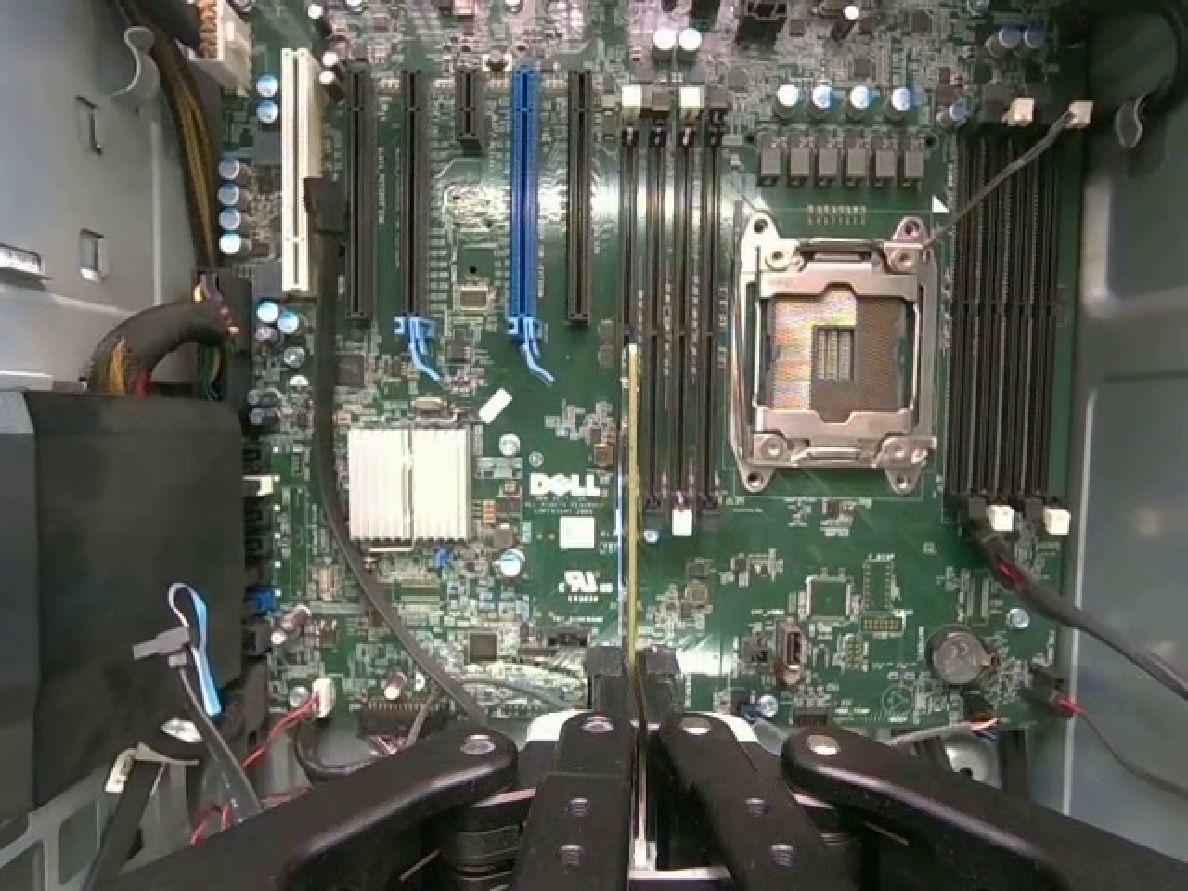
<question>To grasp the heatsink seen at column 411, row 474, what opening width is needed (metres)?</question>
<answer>To fit around the heatsink seen at column 411, row 474, the fingers should spread 0.05 metres.</answer>
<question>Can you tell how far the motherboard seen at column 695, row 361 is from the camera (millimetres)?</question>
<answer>The motherboard seen at column 695, row 361 sits 274 millimetres from the camera.</answer>
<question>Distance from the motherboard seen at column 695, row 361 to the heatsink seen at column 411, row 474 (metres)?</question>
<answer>distance from the heatsink seen at column 411, row 474 to the motherboard seen at column 695, row 361 is roughly 0.11 metres</answer>
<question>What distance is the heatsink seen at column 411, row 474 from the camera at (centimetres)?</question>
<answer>The heatsink seen at column 411, row 474 has a depth from the camera of 27 centimetres.</answer>
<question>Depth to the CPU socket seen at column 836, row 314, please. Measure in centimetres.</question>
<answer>The CPU socket seen at column 836, row 314 lies at roughly 27 centimetres from the camera.</answer>
